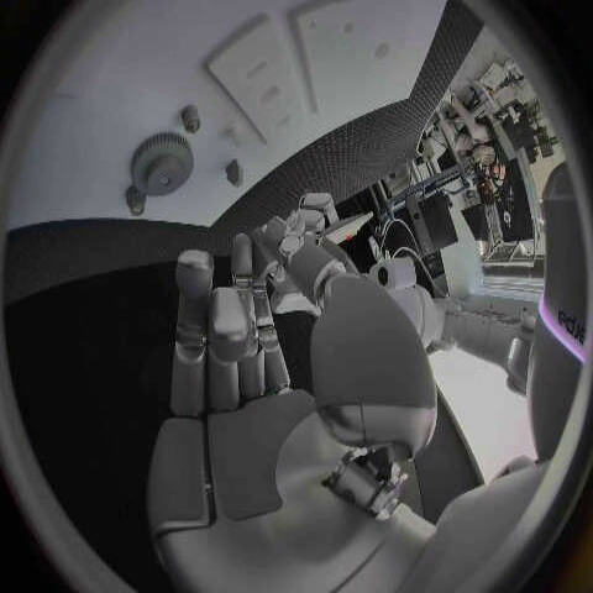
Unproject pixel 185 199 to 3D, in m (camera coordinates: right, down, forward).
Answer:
(-0.141, -0.103, 0.181)

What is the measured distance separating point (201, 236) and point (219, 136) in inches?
8.49

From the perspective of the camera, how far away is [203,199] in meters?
0.203

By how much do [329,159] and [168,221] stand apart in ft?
0.957

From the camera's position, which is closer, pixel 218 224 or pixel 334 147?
pixel 334 147

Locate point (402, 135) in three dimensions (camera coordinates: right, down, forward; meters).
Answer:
(0.238, -0.278, 0.248)

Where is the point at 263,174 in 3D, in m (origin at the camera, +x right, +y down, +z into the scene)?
(-0.044, -0.152, 0.232)

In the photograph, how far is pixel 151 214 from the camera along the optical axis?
157 mm

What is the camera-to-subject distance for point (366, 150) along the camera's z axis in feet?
0.915

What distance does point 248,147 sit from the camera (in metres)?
0.164

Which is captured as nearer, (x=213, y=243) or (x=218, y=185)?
(x=218, y=185)

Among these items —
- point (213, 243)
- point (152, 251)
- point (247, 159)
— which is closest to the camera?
point (247, 159)

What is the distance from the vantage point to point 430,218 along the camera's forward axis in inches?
33.15

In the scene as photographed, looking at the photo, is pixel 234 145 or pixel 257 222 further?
pixel 257 222

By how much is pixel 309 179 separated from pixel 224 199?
186 millimetres

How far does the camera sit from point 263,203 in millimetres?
328

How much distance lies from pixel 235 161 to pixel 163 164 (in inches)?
3.62

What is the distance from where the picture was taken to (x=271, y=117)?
132mm

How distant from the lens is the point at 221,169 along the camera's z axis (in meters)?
0.173

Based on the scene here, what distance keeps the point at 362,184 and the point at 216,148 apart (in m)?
0.501

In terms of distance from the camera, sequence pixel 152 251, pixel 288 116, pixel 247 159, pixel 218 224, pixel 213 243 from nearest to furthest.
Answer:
pixel 288 116
pixel 247 159
pixel 152 251
pixel 218 224
pixel 213 243

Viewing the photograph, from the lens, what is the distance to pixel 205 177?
168mm

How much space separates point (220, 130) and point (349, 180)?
394 millimetres
